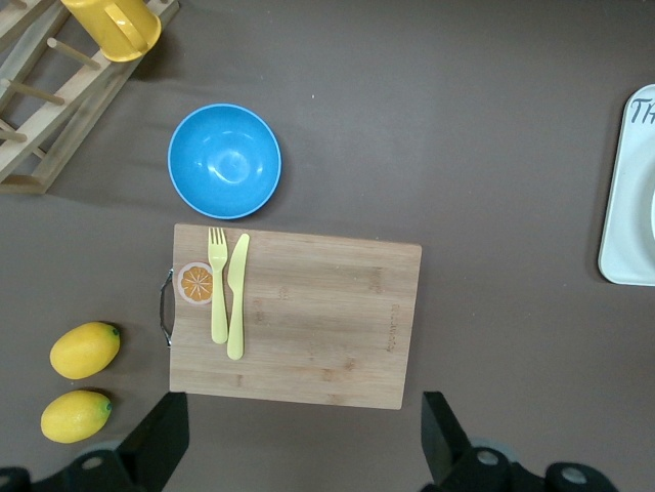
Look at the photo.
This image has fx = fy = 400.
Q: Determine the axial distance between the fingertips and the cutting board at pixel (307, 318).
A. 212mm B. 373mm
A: B.
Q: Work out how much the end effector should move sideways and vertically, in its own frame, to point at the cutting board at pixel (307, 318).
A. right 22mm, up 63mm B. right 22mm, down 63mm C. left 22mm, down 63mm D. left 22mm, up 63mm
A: C.
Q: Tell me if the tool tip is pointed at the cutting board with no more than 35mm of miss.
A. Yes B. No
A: B.
